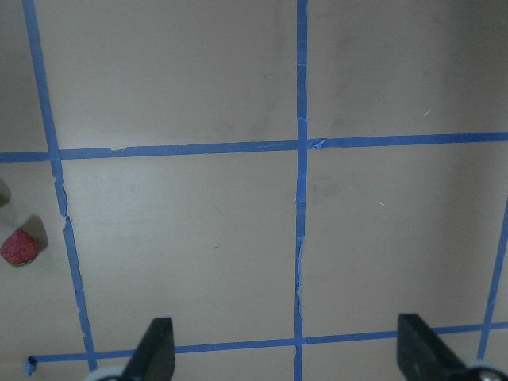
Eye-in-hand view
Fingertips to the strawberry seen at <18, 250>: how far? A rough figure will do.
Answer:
approx. 31 cm
